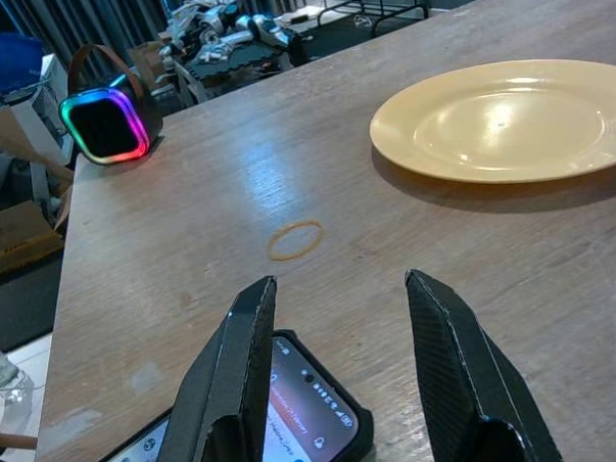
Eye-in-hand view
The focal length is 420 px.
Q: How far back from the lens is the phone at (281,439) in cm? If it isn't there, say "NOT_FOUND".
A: approximately 16 centimetres
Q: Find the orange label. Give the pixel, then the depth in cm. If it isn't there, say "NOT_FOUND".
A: NOT_FOUND
